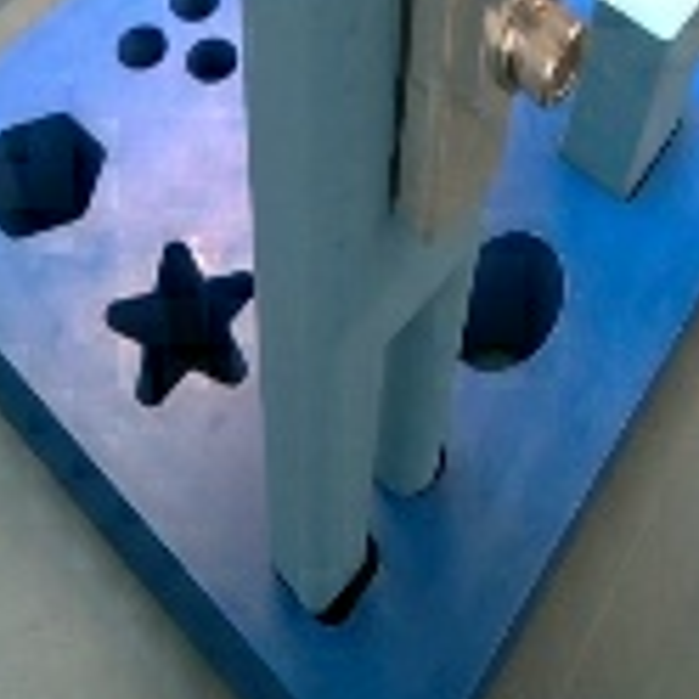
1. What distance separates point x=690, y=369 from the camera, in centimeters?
approximately 32.1 centimeters
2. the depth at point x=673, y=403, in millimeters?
approximately 315 millimeters
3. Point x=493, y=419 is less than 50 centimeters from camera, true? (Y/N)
Y
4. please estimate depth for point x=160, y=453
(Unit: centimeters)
approximately 24.4 centimeters
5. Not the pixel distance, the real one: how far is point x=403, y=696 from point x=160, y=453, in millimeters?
approximately 82 millimeters
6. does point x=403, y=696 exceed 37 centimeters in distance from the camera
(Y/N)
N
